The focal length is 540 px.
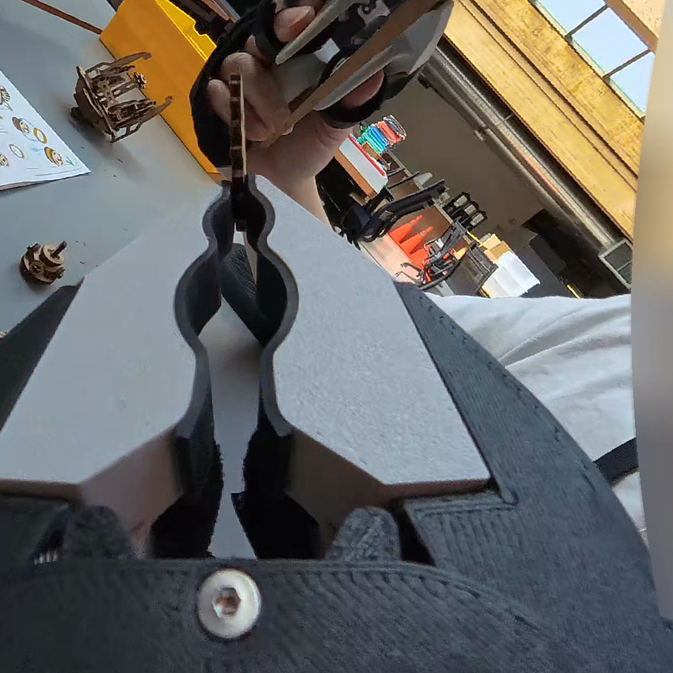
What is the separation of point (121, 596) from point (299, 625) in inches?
0.66

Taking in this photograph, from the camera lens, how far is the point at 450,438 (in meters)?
0.077

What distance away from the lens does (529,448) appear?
0.077 metres

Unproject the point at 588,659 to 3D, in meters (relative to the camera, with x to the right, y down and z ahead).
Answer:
(0.021, 0.028, 0.061)

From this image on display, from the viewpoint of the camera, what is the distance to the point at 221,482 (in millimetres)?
340

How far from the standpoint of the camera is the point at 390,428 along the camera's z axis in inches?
3.02

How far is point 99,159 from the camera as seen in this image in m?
0.453

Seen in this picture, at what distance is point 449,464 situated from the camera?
0.074m

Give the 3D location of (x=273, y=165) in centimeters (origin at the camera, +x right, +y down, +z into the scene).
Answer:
(-4.0, -10.6, 31.1)

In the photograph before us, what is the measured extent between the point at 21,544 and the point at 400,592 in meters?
0.040

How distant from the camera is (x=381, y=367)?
0.276ft

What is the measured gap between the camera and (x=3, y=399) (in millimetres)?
71

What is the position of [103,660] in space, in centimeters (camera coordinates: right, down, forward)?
(-2.1, 2.7, 5.0)

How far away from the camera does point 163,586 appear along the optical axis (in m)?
0.055
